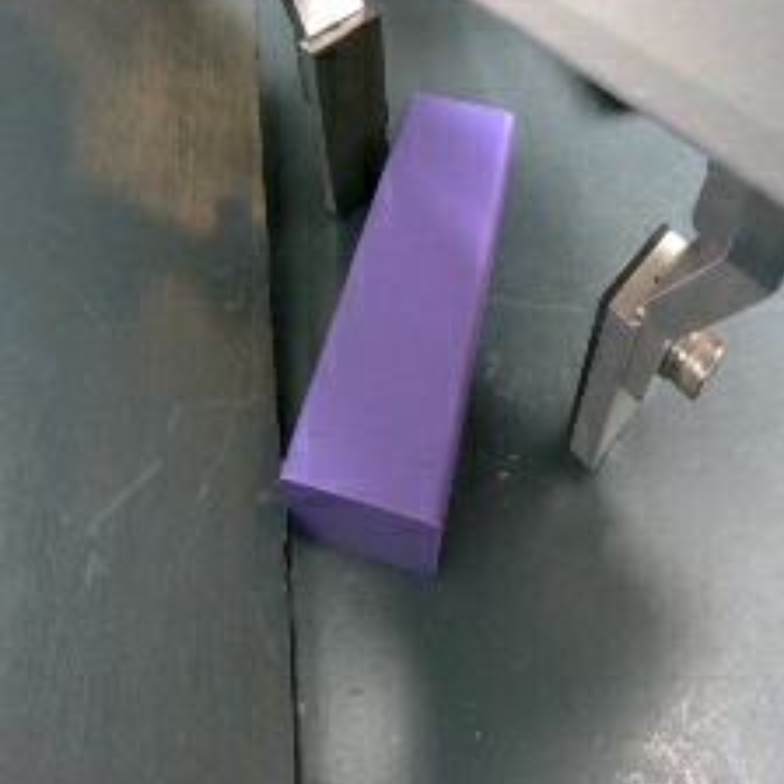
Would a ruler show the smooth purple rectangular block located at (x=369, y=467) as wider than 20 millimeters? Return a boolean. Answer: true
